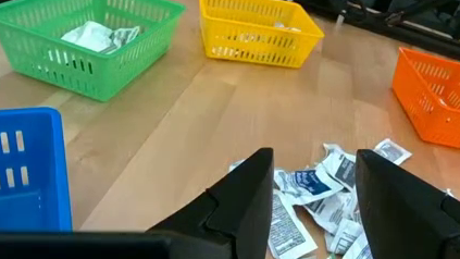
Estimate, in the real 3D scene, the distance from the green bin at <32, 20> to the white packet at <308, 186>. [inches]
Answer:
11.5 in
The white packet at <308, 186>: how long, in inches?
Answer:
1.9 in
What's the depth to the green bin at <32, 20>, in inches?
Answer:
12.7 in
